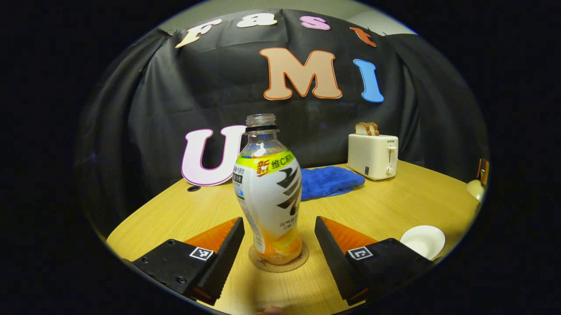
Find the distance between the round cork coaster at (278, 264) and the camera.
Options: 8.9 cm | 12.5 cm
12.5 cm
Can you tell how far the blue cloth at (331, 183) is from the camera?
Options: 56.4 cm | 14.2 cm | 35.6 cm | 22.5 cm
35.6 cm
Now determine: the cream toaster at (372, 150) or the wooden table at (394, 201), which is farther from the camera?
Options: the cream toaster | the wooden table
the cream toaster
What's the 3D distance the cream toaster at (372, 150) to the wooden table at (394, 201)?
Options: 19.6 cm | 10.8 cm | 6.0 cm
19.6 cm
I'd like the distance from the camera to pixel (356, 127).
Options: 48.2 cm | 23.2 cm
48.2 cm
Figure out whether pixel (326, 172) or pixel (199, 160) is nearer the camera.
Options: pixel (326, 172) | pixel (199, 160)
pixel (326, 172)
